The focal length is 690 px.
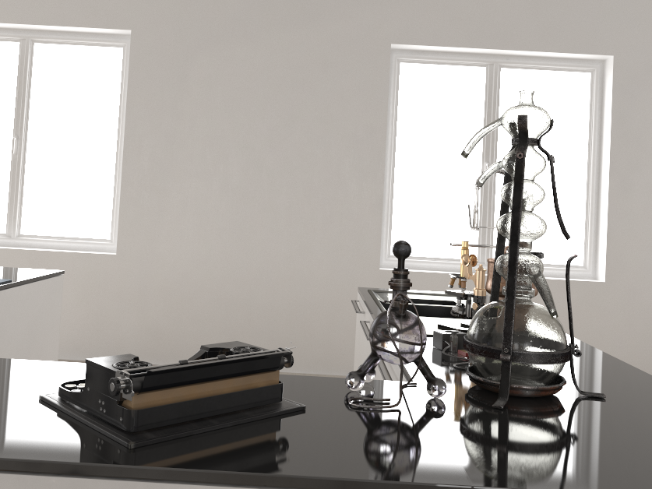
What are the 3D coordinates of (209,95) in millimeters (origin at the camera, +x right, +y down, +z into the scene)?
(-917, -1168, 5300)

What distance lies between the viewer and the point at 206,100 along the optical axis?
530 cm

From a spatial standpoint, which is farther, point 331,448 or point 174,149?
point 174,149

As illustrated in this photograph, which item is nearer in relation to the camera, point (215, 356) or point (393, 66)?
point (215, 356)

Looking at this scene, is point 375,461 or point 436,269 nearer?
point 375,461

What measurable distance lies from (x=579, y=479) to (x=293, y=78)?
4619mm

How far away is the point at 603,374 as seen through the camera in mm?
1743

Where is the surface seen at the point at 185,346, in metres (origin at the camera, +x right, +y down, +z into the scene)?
(-1.09, 0.79, 5.39)

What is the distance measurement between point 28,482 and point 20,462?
0.03 m

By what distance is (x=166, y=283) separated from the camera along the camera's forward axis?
537 cm

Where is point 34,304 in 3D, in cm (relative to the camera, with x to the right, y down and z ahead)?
(-129, 27, 307)

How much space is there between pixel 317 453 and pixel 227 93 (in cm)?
456

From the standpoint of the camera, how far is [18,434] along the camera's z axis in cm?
106

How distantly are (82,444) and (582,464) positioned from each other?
753mm

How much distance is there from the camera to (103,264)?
535cm

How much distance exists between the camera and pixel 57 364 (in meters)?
1.51

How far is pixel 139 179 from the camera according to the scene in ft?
17.5

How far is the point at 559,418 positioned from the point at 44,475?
90 cm

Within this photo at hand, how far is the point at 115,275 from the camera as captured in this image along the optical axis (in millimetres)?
5356

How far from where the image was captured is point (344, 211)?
17.6 feet

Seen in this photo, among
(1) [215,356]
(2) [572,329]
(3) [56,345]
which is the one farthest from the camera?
(3) [56,345]

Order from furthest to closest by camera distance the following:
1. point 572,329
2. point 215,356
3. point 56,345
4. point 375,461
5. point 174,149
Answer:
point 174,149
point 56,345
point 572,329
point 215,356
point 375,461

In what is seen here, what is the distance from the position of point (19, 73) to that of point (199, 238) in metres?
2.02
